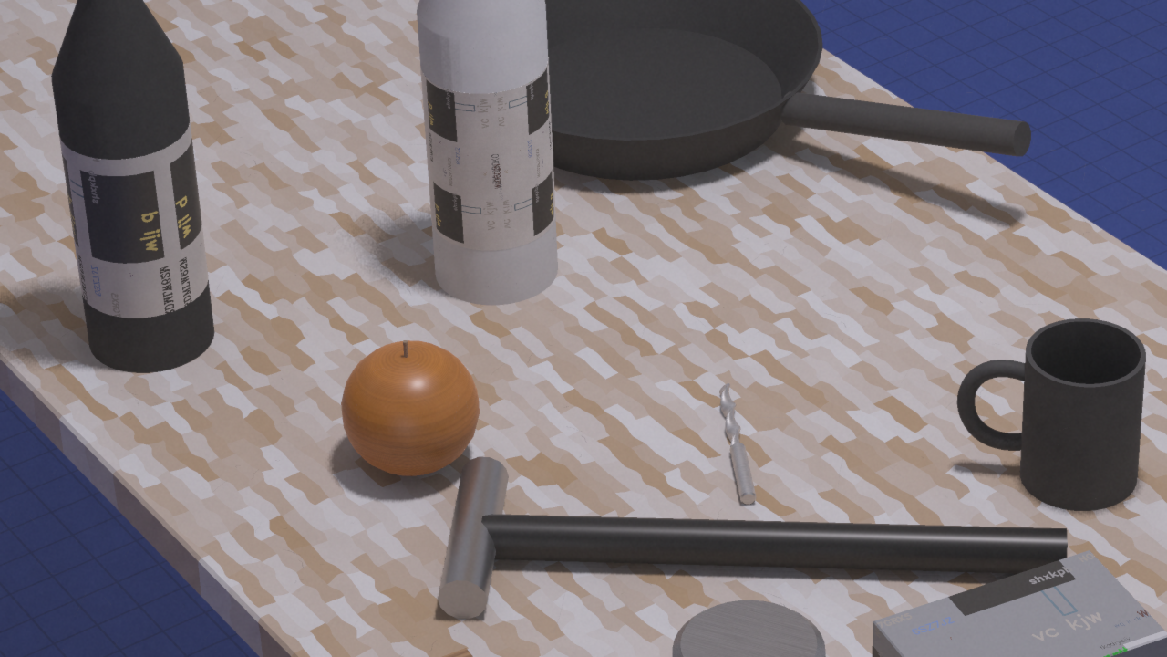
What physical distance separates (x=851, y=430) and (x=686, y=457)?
0.10 meters

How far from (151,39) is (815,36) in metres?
0.51

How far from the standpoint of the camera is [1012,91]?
4.10m

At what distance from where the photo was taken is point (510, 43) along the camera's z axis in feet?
6.57

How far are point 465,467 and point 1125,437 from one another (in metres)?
0.37

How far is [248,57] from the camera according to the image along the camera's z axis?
2359 mm

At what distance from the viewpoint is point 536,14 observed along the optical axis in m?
2.01

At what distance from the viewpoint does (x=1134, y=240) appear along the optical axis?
3.83 meters

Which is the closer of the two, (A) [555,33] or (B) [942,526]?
(B) [942,526]

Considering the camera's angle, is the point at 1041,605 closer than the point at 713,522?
Yes

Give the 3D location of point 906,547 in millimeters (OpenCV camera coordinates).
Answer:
(175, 118, 1861)

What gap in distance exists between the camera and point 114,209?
1990 mm

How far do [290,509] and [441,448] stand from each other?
93 millimetres

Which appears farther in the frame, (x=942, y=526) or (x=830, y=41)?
(x=830, y=41)

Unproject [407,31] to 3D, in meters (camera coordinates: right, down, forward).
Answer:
(-0.121, -0.205, 2.381)

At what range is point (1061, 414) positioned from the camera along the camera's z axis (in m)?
1.88

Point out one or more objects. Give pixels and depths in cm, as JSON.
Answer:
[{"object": "pan", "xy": [711, 88], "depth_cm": 229.6}, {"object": "mug", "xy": [1071, 412], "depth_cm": 187.9}]

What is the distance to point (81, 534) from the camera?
3.46 m
